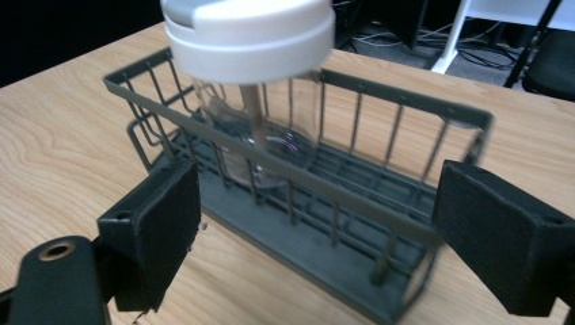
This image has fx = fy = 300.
distance from camera to the point at (560, 291): 6.2 centimetres
distant one of the point at (514, 26), the point at (139, 122): the point at (514, 26)
the point at (456, 222)-to-point at (513, 144) depth gap: 20.4 centimetres
nearer of the point at (374, 107) and the point at (338, 252): the point at (338, 252)
